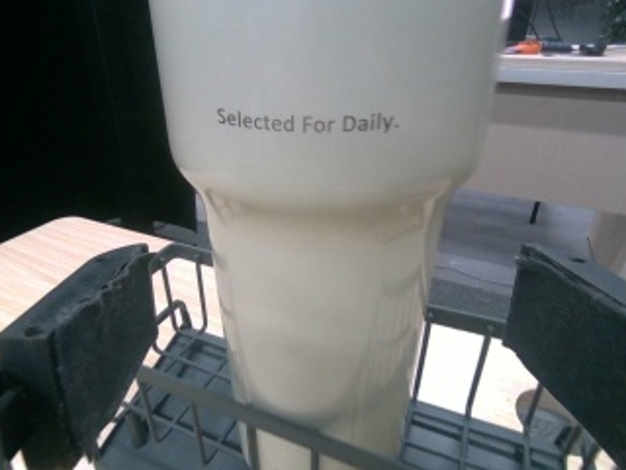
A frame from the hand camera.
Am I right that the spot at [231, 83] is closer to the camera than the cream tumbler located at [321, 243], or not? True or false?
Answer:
true
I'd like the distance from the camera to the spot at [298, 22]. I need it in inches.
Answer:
3.3 inches
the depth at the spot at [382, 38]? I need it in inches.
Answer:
3.4 inches
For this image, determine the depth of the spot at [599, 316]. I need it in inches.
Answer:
2.9 inches
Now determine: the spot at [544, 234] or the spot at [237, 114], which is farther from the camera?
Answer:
the spot at [544, 234]
